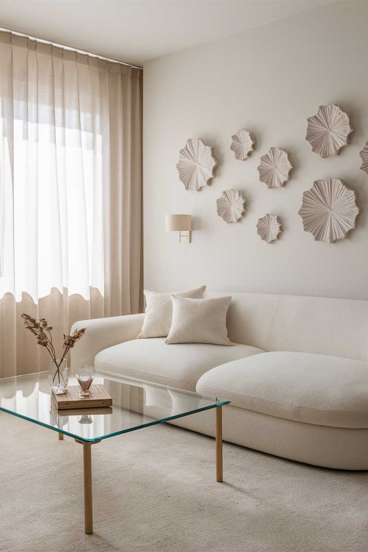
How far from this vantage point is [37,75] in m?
4.50

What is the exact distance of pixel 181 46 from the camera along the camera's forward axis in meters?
4.76

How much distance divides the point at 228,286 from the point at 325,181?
125 centimetres

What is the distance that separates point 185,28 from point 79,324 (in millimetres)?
2526

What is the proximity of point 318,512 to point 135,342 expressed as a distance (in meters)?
1.99

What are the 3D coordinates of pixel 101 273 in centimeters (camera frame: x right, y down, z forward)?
(-77, -2, 505)

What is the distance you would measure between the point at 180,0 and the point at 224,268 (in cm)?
210

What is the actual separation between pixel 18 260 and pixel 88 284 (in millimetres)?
719

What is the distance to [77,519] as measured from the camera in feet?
7.61

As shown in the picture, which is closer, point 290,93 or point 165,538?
point 165,538

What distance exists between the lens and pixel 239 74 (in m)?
4.44

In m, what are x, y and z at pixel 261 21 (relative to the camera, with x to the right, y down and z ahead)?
(0.61, -1.99, 4.20)

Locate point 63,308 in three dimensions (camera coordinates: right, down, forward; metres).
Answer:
(-1.07, 0.29, 4.79)

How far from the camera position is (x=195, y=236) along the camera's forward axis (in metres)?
4.85

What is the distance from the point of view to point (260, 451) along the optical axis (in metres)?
3.08

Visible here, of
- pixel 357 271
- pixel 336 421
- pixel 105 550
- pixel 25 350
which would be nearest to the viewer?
pixel 105 550

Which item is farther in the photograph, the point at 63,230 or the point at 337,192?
the point at 63,230

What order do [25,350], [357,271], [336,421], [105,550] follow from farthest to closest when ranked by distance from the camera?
1. [25,350]
2. [357,271]
3. [336,421]
4. [105,550]

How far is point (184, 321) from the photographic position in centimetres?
394

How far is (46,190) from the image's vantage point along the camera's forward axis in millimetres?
4633

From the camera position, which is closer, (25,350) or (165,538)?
(165,538)

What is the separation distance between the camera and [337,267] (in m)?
3.89

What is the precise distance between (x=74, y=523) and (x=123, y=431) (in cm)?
45
